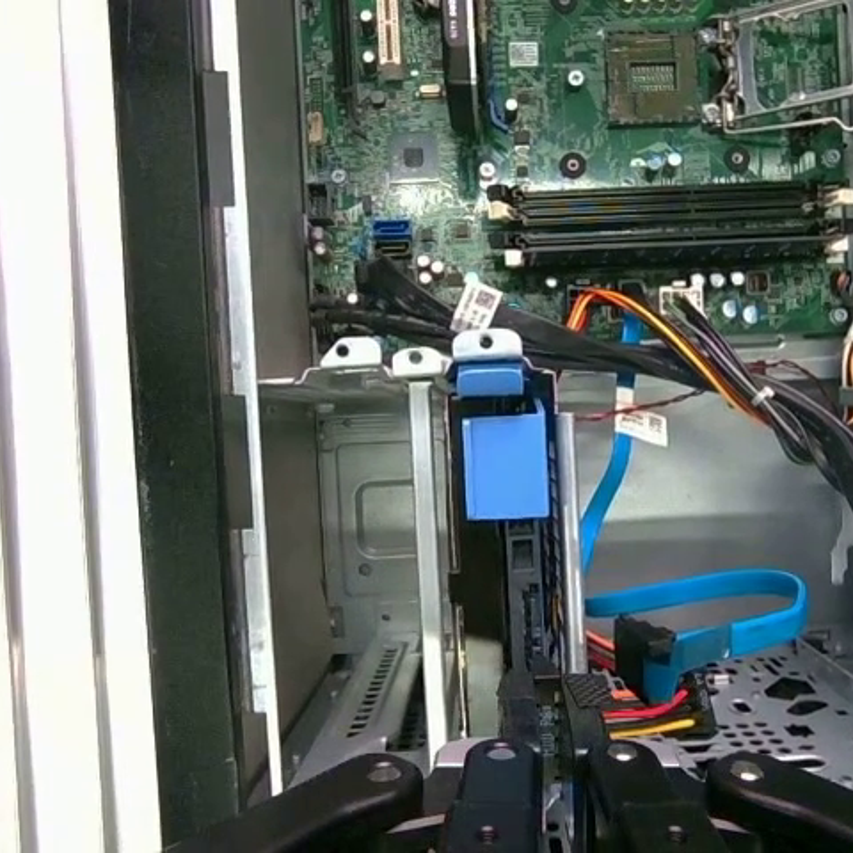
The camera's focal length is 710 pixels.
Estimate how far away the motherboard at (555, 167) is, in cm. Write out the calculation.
Actual size: about 24.8 cm
Edge pixels: (308, 167), (845, 167)
Size in pixels = 845 - 308 = 537 px
Depth = focal length * actual size / size in pixels = 710 * 24.8 / 537 = 32.8 cm
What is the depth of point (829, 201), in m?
0.311
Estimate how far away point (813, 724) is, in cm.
26.3
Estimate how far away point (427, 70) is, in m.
0.320
